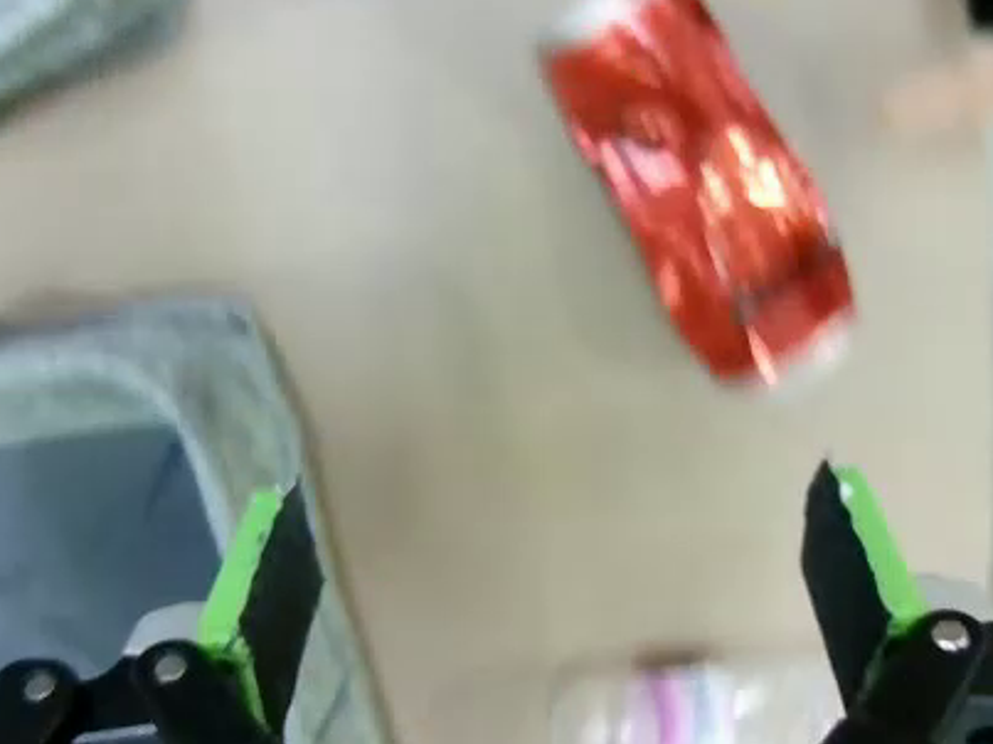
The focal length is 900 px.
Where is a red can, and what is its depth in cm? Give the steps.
Position in the image: (723, 208)
Endpoints: (626, 220), (782, 136)
Span in pixels = √((782 - 626)² + (220 - 136)²) = 177 px
Real span ≈ 5.5 cm
Depth = focal length × real span / span in pixels = 900 × 5.5 / 177 = 28.0 cm
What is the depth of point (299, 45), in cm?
28.2
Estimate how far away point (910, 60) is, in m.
0.302
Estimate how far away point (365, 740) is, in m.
0.304
